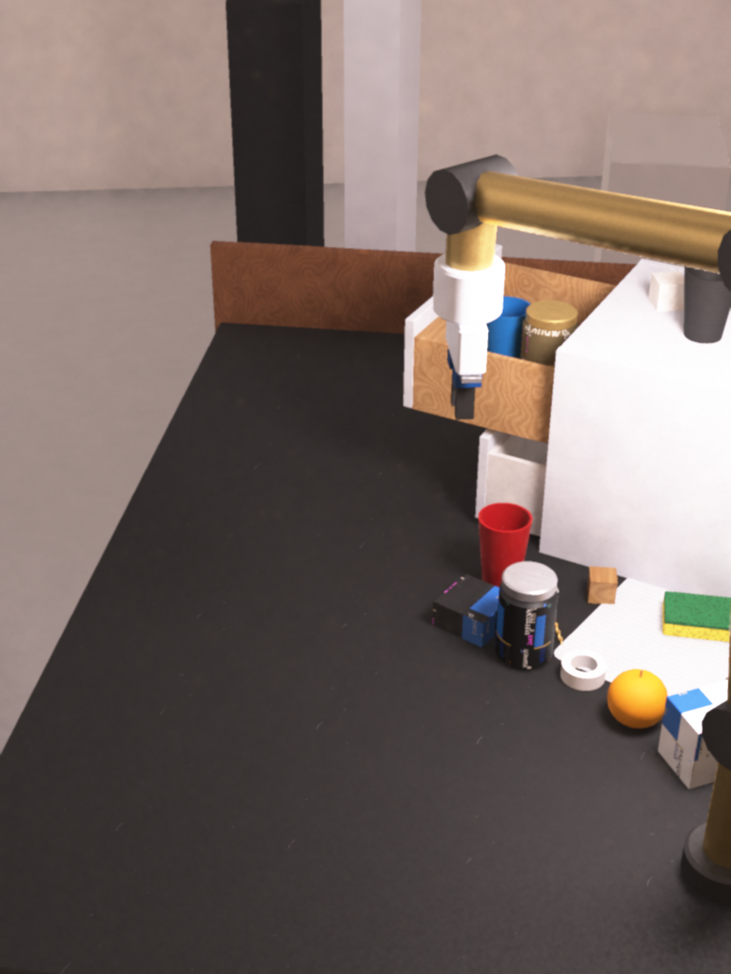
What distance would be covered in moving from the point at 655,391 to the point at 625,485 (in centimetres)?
14.0

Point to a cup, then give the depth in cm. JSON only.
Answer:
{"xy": [704, 306], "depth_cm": 167.0}

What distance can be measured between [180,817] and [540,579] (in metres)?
0.48

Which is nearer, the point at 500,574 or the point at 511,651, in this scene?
the point at 511,651

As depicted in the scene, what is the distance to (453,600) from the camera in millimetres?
1692

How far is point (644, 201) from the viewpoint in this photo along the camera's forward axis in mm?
1165

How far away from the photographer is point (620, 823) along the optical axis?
1435mm

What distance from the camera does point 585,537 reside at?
5.894 ft

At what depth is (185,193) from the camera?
475.1 centimetres

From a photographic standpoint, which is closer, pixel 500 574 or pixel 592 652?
pixel 592 652

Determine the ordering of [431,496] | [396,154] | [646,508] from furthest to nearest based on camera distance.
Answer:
[396,154] → [431,496] → [646,508]

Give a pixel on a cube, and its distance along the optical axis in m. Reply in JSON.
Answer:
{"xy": [602, 585], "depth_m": 1.733}

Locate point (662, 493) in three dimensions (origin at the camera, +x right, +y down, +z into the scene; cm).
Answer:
(36.5, 0.8, 170.9)

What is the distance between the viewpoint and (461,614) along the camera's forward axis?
1672 mm

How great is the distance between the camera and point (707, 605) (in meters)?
1.71

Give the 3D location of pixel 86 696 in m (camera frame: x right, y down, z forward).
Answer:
(-0.320, 0.241, 1.598)

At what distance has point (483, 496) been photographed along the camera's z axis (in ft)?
6.12

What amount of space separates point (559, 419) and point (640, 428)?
0.10 m

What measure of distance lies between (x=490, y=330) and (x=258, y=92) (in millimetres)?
1356
